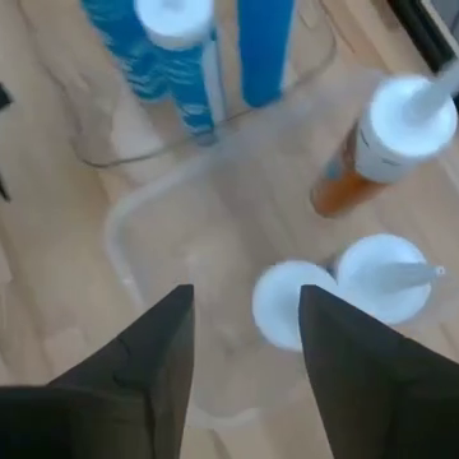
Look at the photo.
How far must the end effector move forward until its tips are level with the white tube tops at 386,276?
9.2 cm
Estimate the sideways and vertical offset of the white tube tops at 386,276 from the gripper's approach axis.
7.9 cm right, then 3.9 cm down
